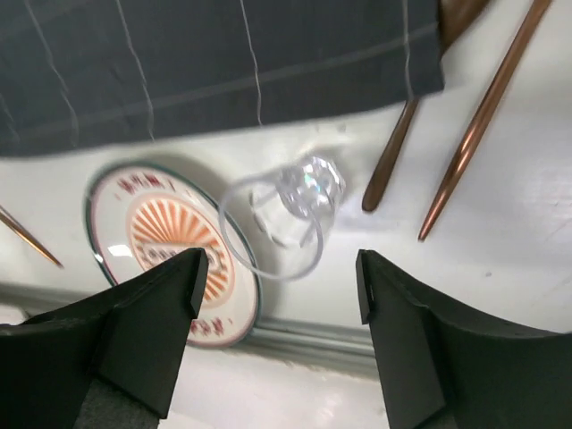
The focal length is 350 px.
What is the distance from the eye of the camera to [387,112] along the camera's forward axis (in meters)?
0.207

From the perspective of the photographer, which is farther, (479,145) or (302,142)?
(302,142)

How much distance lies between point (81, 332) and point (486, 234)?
217 mm

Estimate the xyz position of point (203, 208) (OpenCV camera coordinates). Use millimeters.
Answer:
(-74, -3, 288)

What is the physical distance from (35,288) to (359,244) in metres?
0.505

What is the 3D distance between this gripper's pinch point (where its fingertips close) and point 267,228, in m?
0.134

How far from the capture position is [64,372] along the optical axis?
0.064 m

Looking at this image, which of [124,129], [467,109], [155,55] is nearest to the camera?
[467,109]

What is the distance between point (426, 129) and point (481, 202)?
5.5 cm

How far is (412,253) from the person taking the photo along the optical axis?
0.240 meters

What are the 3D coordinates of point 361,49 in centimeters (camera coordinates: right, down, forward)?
(3.7, -8.8, 19.0)

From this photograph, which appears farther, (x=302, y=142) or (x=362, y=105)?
(x=302, y=142)

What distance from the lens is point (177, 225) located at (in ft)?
1.044

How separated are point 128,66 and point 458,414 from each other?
29.5cm

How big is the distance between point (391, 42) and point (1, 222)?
53.2 centimetres

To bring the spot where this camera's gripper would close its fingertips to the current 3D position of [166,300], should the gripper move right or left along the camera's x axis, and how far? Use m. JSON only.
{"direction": "left", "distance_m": 0.035}

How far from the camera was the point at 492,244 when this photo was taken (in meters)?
0.215

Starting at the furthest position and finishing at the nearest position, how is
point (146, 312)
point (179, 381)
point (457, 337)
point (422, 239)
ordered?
1. point (179, 381)
2. point (422, 239)
3. point (146, 312)
4. point (457, 337)

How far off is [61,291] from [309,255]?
40.0 cm

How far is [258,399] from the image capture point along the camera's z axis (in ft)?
1.250

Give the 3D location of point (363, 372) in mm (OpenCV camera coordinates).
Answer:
(60, 140, 304)

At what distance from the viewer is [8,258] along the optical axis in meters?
0.502

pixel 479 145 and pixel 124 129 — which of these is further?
pixel 124 129

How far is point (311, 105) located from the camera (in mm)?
214

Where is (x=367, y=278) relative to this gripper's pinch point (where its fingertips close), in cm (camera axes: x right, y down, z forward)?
(3.5, 0.7, -1.0)

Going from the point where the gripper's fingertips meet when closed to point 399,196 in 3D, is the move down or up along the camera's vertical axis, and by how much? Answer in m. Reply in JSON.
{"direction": "up", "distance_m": 0.029}

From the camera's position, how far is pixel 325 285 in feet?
0.931
